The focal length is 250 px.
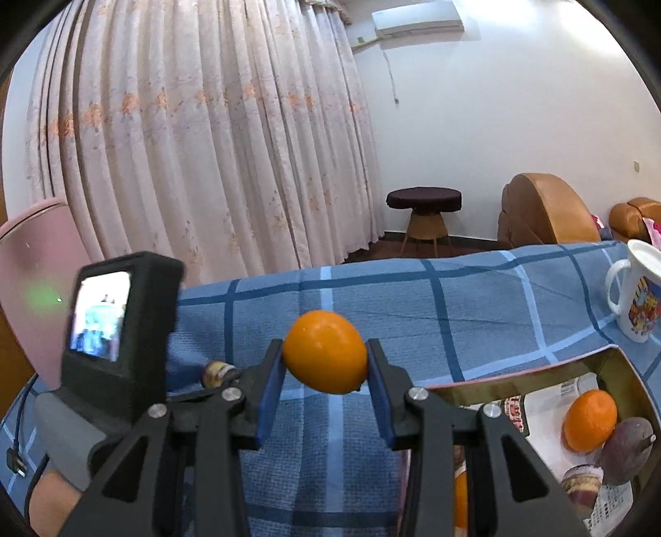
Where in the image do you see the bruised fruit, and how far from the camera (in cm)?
(217, 373), 19.3 cm

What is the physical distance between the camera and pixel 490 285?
0.212m

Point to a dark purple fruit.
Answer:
(625, 450)

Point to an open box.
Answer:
[611,364]

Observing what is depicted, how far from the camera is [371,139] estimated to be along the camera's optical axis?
6.757 ft

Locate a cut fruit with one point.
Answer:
[581,485]

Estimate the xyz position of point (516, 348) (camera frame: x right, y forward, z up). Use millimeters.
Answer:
(183, 181, -62)

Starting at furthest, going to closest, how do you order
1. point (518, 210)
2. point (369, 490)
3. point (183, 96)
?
1. point (518, 210)
2. point (183, 96)
3. point (369, 490)

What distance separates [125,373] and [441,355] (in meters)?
0.223

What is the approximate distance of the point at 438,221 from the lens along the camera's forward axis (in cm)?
181.0

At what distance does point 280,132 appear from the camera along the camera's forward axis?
119.1 cm

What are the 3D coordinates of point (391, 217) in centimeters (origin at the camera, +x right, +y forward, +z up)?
(69.3, 241.8, 66.1)

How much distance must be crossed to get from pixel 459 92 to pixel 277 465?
8.358ft

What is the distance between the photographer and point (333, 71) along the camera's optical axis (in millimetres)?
1504

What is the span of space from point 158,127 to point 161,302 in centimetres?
104.9

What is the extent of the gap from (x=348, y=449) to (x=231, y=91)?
1.398m

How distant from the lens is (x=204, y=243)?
1.024 m

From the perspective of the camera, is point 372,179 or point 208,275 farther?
point 372,179

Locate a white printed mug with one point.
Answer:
(636,297)

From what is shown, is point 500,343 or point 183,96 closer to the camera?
point 500,343

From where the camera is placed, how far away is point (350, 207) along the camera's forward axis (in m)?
1.975

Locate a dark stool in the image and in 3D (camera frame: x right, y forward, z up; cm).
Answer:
(423,202), at (73.9, 168.5, 59.1)

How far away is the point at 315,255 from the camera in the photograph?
1.648 metres
